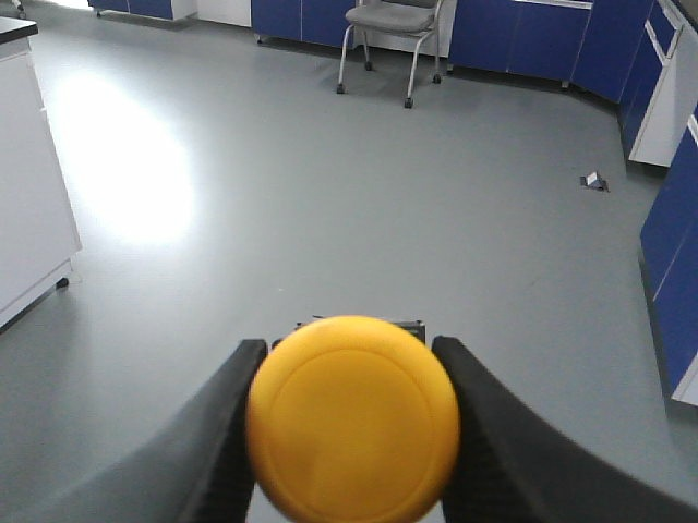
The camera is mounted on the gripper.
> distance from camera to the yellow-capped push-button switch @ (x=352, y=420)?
0.09 metres.
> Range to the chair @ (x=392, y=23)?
3.04 metres.
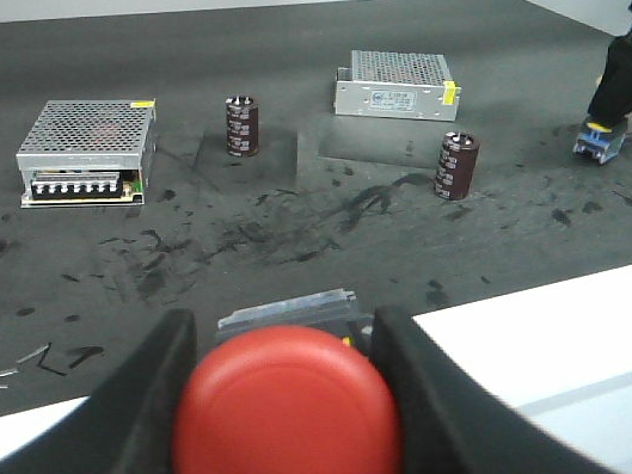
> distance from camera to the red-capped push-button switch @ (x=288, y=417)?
0.09 metres.
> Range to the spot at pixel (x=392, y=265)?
0.43 metres.
